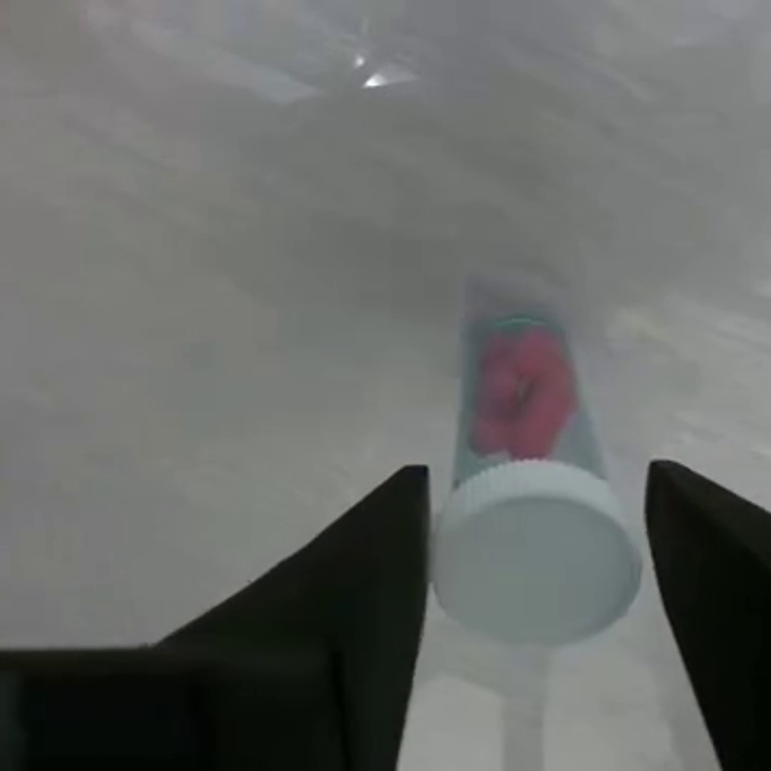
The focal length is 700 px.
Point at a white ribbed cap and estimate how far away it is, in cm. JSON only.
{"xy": [536, 555], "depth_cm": 9.3}
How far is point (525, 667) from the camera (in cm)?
18.3
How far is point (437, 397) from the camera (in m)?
0.147
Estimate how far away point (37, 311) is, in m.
0.144
